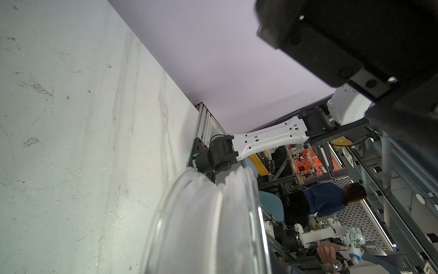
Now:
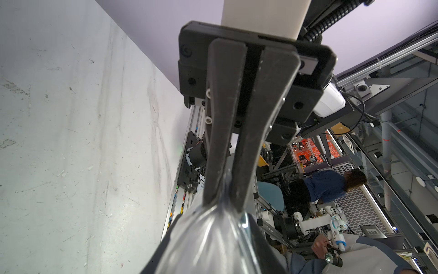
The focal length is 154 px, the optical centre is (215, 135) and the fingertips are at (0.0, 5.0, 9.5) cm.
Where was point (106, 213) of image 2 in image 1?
[117, 214]
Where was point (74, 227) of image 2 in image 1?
[87, 227]
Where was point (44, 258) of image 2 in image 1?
[59, 257]
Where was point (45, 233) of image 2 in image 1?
[61, 231]
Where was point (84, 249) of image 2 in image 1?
[96, 250]
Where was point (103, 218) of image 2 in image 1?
[114, 219]
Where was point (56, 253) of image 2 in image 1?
[70, 252]
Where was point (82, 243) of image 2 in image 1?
[94, 244]
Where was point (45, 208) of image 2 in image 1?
[62, 206]
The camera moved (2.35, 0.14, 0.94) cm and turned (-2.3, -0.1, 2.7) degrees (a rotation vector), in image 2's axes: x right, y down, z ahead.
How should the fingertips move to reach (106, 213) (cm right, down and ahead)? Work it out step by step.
Same point in image 1: (117, 214)
Lens distortion: small
Without the rotation = (117, 214) rotated by (2.3, 0.1, -2.7) degrees = (123, 211)
Disparity in x = 123 - 106 = 17 px
Pixels from centre = 123 - 215 = -92 px
Depth = (focal length × move right - pixels from centre × move ahead) / disparity = (154 × 2.35 - (-92) × 0.94) / 17 = (361.9 - (-86.48)) / 17 = 448.38 / 17 = 26.4 cm
Right of the camera ≈ -18.6 cm
Down from the camera ≈ 12.6 cm
Offset = (right, down, depth) - fingertips = (-18.6, 12.6, 26.4) - (0.0, 5.0, 9.5) = (-18.6, 7.6, 16.9) cm
Would closing now pinch that exact spot? no
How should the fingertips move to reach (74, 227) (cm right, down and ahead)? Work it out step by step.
Same point in image 1: (87, 227)
Lens distortion: small
Without the rotation = (87, 227) rotated by (2.3, 0.1, -2.7) degrees = (95, 224)
Disparity in x = 95 - 74 = 21 px
Pixels from centre = 95 - 215 = -120 px
Depth = (focal length × move right - pixels from centre × move ahead) / disparity = (154 × 2.35 - (-120) × 0.94) / 21 = (361.9 - (-112.8)) / 21 = 474.7 / 21 = 22.6 cm
Right of the camera ≈ -20.7 cm
Down from the camera ≈ 12.7 cm
Offset = (right, down, depth) - fingertips = (-20.7, 12.7, 22.6) - (0.0, 5.0, 9.5) = (-20.7, 7.7, 13.1) cm
Would closing now pinch that exact spot? no
